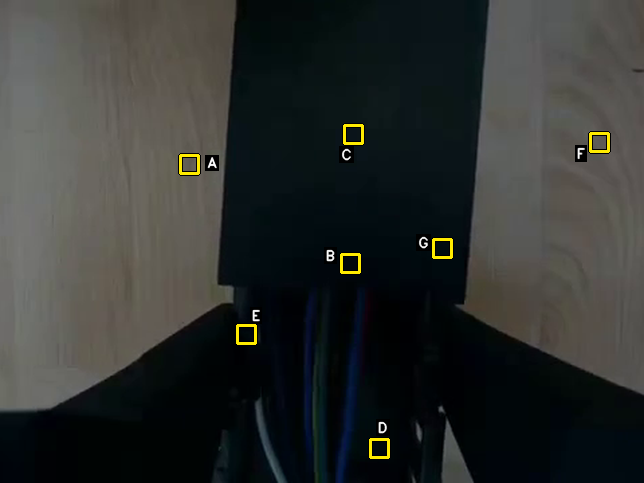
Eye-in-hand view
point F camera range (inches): 5
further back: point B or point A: point A
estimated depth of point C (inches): 4
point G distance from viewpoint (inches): 3
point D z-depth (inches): 4
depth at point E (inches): 4
